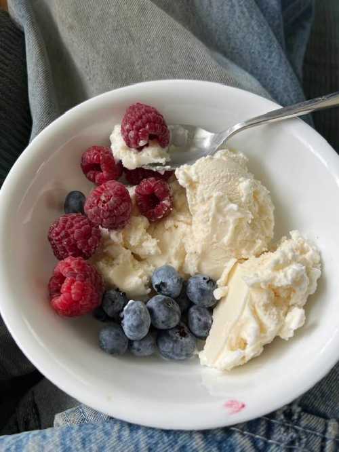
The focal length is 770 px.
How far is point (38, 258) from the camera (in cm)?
31.3
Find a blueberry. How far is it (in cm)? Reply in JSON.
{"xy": [176, 343], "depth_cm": 30.4}
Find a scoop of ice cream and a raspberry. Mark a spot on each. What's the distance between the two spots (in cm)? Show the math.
Scoop of ice cream: pixel (262, 303), depth ~ 29.6 cm
Raspberry: pixel (75, 287), depth ~ 29.2 cm
Difference in the image plane ~ 7.1 cm
Depth difference = 29.6 - 29.2 = 0.4 cm
Total distance = sqrt(difference in the image plane**2 + depth difference**2) = sqrt(7.1**2 + 0.4**2) = 7.1 cm
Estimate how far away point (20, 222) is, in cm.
30.6
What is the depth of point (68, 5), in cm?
37.2
